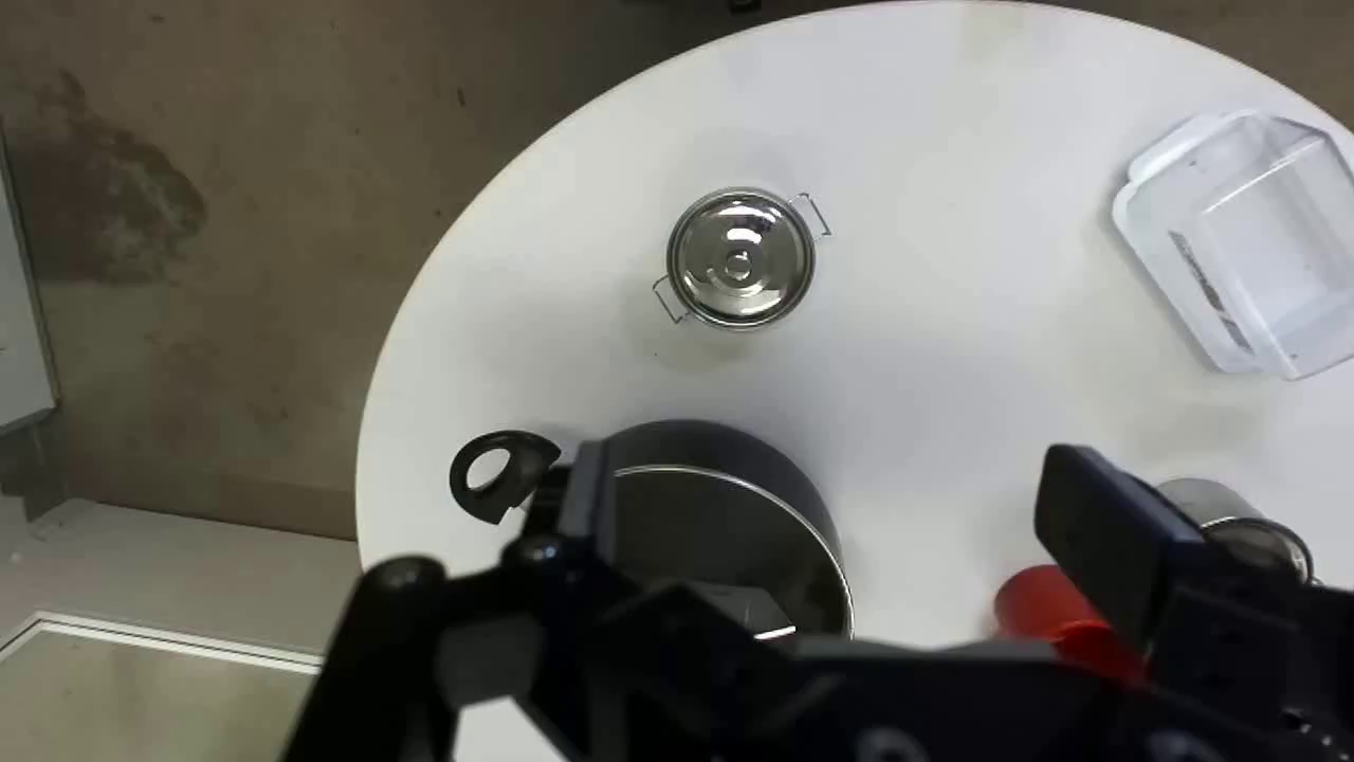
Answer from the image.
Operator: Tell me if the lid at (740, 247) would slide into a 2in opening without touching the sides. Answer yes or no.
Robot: no
